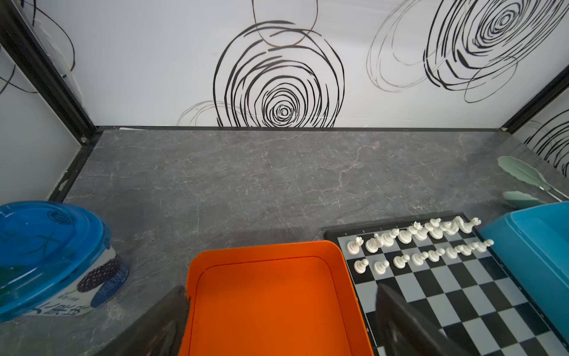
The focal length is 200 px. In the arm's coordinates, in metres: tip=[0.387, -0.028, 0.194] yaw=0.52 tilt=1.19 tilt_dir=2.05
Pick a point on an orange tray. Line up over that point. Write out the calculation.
Orange tray: pixel (273, 300)
Spot straight below the gripper: (263, 338)
Gap right in the image: about 0.011 m
Gap up in the image: about 0.036 m
Image right, in the arm's axes = (cos(yaw), sin(yaw)) = (cos(0.52), sin(0.52)) = (0.868, 0.497)
Image up, in the arm's axes = (-sin(yaw), cos(yaw)) = (-0.497, 0.868)
Move = gap right * image right + gap up * image up = 0.011 * (0.868, 0.497) + 0.036 * (-0.497, 0.868) = (-0.008, 0.037) m
Goal = tip + move = (0.387, -0.028) + (-0.008, 0.037) = (0.379, 0.009) m
Distance to move = sqrt((-0.008)^2 + 0.037^2) = 0.038 m
Already lined up (within 0.02 m)? 0.038 >= 0.02, so no
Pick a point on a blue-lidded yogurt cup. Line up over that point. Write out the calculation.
Blue-lidded yogurt cup: pixel (64, 271)
Spot straight below the gripper: (263, 338)
Gap right in the image: about -0.170 m
Gap up in the image: about 0.033 m
Image right, in the arm's axes = (cos(yaw), sin(yaw)) = (cos(0.52), sin(0.52)) = (0.868, 0.497)
Image up, in the arm's axes = (-sin(yaw), cos(yaw)) = (-0.497, 0.868)
Move = gap right * image right + gap up * image up = -0.170 * (0.868, 0.497) + 0.033 * (-0.497, 0.868) = (-0.164, -0.056) m
Goal = tip + move = (0.387, -0.028) + (-0.164, -0.056) = (0.223, -0.084) m
Distance to move = sqrt((-0.164)^2 + (-0.056)^2) = 0.173 m
Already lined up (within 0.02 m)? 0.173 >= 0.02, so no
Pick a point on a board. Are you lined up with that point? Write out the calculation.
Board: pixel (465, 292)
Spot straight below the gripper: (263, 338)
Gap right in the image: about 0.283 m
Gap up in the image: about 0.049 m
Image right, in the arm's axes = (cos(yaw), sin(yaw)) = (cos(0.52), sin(0.52)) = (0.868, 0.497)
Image up, in the arm's axes = (-sin(yaw), cos(yaw)) = (-0.497, 0.868)
Move = gap right * image right + gap up * image up = 0.283 * (0.868, 0.497) + 0.049 * (-0.497, 0.868) = (0.221, 0.183) m
Goal = tip + move = (0.387, -0.028) + (0.221, 0.183) = (0.608, 0.155) m
Distance to move = sqrt(0.221^2 + 0.183^2) = 0.287 m
Lined up (within 0.02 m)? 0.287 >= 0.02, so no
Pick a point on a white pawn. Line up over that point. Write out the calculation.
White pawn: pixel (360, 265)
Spot straight below the gripper: (263, 338)
Gap right in the image: about 0.129 m
Gap up in the image: about 0.075 m
Image right, in the arm's axes = (cos(yaw), sin(yaw)) = (cos(0.52), sin(0.52)) = (0.868, 0.497)
Image up, in the arm's axes = (-sin(yaw), cos(yaw)) = (-0.497, 0.868)
Move = gap right * image right + gap up * image up = 0.129 * (0.868, 0.497) + 0.075 * (-0.497, 0.868) = (0.075, 0.129) m
Goal = tip + move = (0.387, -0.028) + (0.075, 0.129) = (0.462, 0.101) m
Distance to move = sqrt(0.075^2 + 0.129^2) = 0.149 m
Already lined up (within 0.02 m)? 0.149 >= 0.02, so no
